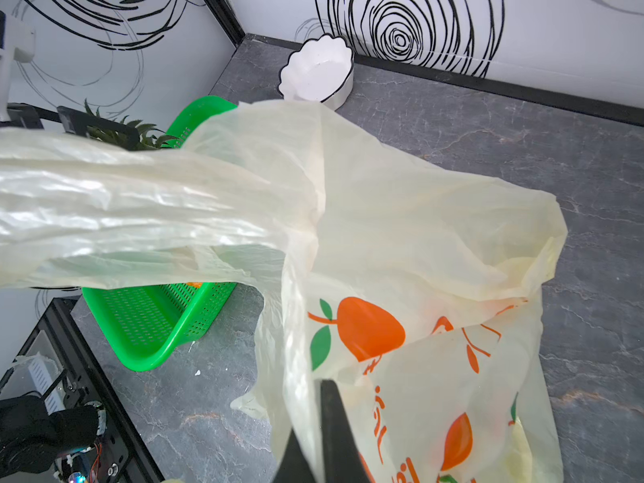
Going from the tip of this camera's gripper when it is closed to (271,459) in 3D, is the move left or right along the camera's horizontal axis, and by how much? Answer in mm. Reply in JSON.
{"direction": "left", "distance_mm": 67}

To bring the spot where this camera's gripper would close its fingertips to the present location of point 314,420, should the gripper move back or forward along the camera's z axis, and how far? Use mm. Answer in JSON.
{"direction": "back", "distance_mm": 24}

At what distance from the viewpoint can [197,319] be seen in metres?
0.396

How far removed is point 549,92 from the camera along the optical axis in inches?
14.85

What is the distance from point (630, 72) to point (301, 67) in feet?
1.505

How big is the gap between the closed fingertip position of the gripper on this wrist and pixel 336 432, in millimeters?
26

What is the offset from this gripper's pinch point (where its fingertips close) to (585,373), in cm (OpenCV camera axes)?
(26.8, 7.4, 18.1)

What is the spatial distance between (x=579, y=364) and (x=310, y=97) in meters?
0.514

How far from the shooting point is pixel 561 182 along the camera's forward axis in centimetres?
32.8

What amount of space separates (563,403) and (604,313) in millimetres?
97

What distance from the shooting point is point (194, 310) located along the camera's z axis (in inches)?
14.18

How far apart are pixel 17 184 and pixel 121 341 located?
41.3cm

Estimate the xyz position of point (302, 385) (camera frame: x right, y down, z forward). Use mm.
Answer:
(-5, 36, 73)

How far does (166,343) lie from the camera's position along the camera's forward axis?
1.197 ft

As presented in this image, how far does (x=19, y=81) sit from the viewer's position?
0.444 metres

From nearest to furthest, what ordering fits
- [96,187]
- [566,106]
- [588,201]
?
1. [96,187]
2. [588,201]
3. [566,106]

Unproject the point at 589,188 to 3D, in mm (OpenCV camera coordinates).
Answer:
(312, -58, 317)

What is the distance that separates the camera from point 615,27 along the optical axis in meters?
0.295

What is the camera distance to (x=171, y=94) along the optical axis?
24.64 inches

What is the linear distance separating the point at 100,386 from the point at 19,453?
145mm

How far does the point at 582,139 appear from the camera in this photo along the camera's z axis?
1.093ft

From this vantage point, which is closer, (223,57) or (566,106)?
(566,106)

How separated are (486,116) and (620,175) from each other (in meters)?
0.162

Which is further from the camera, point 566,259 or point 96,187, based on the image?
point 566,259

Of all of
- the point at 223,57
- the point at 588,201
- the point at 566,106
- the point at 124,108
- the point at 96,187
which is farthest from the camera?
the point at 223,57

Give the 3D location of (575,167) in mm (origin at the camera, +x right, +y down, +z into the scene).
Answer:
(307, -84, 328)
